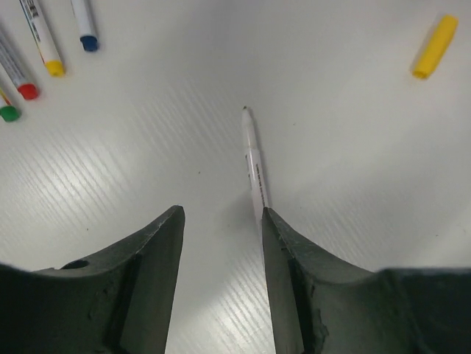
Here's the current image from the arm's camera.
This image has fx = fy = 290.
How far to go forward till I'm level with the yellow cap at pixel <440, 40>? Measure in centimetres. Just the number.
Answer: 11.7
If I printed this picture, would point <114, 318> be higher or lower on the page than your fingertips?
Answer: lower
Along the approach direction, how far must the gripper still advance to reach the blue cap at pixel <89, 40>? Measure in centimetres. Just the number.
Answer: 11.2
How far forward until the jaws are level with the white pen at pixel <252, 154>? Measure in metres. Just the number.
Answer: 0.058
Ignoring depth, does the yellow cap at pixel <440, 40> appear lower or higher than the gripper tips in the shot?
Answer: higher
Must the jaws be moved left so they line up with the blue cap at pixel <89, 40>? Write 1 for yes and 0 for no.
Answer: 1
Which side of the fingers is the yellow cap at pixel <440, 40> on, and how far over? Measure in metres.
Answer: right: 0.137
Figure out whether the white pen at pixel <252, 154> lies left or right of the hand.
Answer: right
